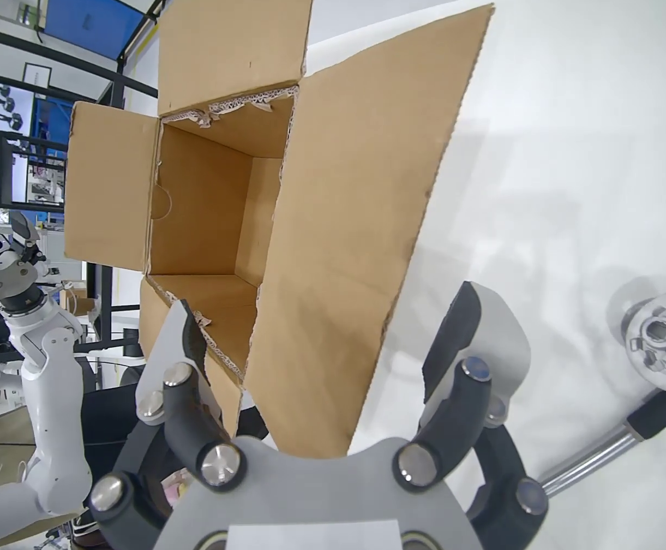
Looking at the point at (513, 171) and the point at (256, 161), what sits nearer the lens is the point at (513, 171).
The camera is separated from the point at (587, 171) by 19.7 cm.
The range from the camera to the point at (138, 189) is 39.3 cm.
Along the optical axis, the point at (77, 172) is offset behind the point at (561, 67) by 17.2 cm.
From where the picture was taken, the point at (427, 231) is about 28.4 cm away.
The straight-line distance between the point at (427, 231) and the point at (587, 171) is 13.9 cm.
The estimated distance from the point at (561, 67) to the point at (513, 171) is 9.2 cm.
